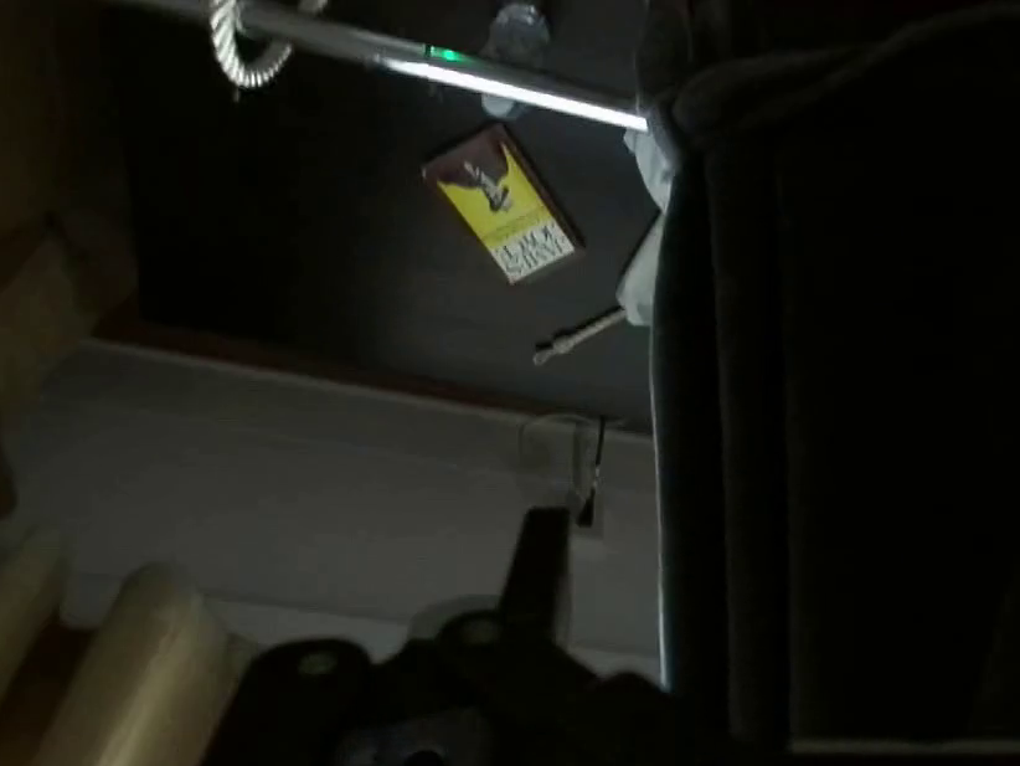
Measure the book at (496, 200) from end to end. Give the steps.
True size: about 17.9 cm
Edge pixels: (459, 144), (543, 270)
Size in pixels = sqrt((543 - 459)^2 + (270 - 144)^2) = 151 px
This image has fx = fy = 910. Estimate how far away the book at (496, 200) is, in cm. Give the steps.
Depth = focal length * true size / size in pixels = 910 * 17.9 / 151 = 107.9 cm
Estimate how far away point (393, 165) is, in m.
1.058
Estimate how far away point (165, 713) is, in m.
1.046
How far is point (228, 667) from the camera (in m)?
1.184
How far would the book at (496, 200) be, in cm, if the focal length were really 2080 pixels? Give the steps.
Depth = focal length * true size / size in pixels = 2080 * 17.9 / 151 = 246.6 cm
